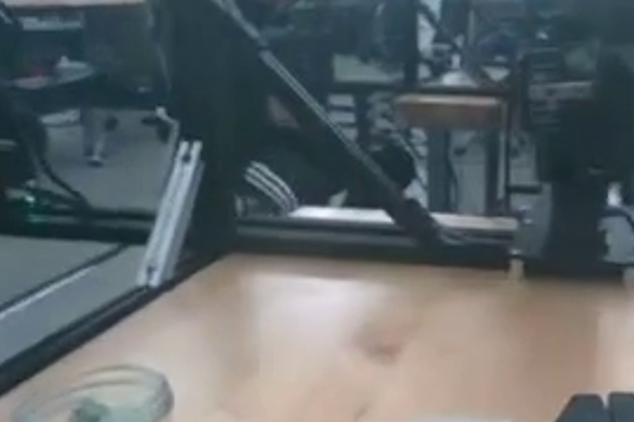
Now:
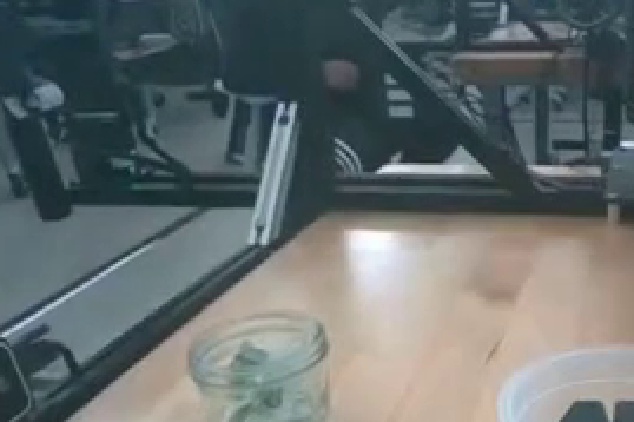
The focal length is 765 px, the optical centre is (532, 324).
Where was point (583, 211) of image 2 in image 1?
[490, 264]
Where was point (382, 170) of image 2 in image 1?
[295, 213]
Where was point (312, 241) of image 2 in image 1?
[204, 285]
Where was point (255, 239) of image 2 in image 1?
[145, 280]
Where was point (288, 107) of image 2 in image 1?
[192, 145]
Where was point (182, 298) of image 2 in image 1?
[51, 340]
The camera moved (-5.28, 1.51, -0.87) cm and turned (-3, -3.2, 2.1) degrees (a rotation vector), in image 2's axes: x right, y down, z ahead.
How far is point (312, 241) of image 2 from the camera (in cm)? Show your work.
Same point in image 1: (204, 285)
Lens distortion: small
Corrected for the turn = (204, 285) rotated by (3, 3.2, -2.1) degrees = (250, 257)
Parallax in x = 250 - 312 = -62 px
Pixels from centre = 250 - 532 = -282 px
Depth = (focal length × move right - pixels from centre × move ahead) / parallax = (765 × (-5.28) - (-282) × (-0.87)) / (-62) = (-4039.2 - 245.34) / (-62) = -4284.54 / (-62) = 69.1 cm
